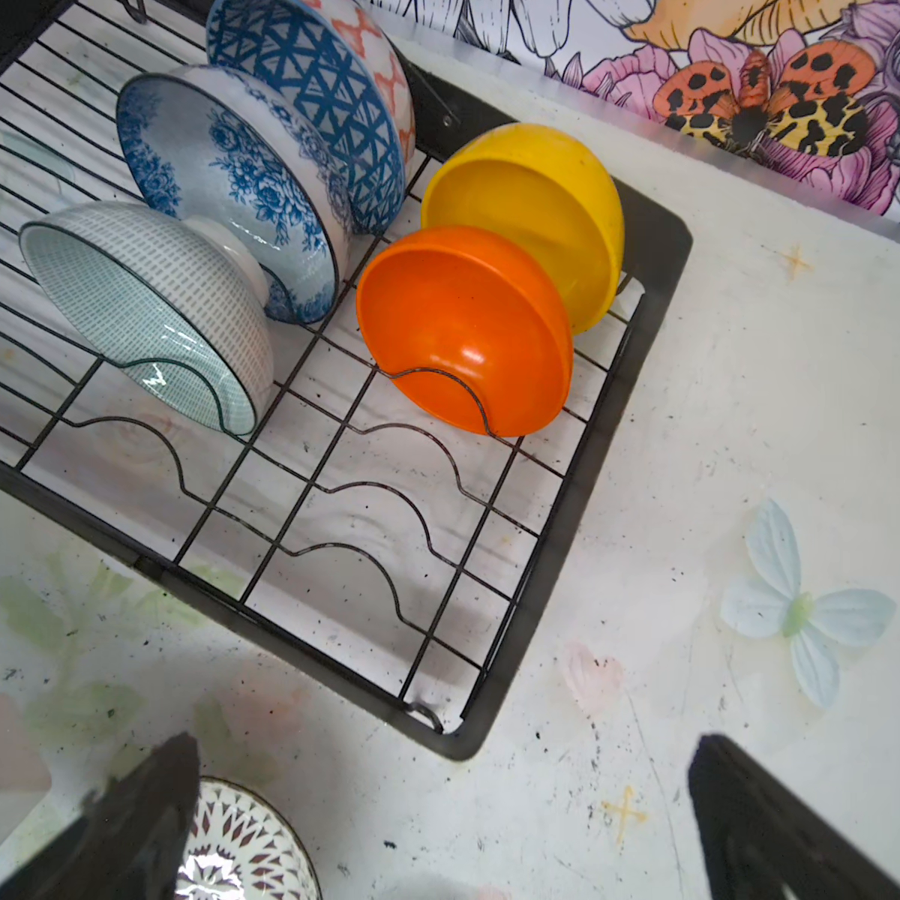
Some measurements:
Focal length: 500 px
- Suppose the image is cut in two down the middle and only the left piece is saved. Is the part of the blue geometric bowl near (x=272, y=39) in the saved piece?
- Yes.
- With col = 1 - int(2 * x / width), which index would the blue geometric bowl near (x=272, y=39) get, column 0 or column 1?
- Column 1.
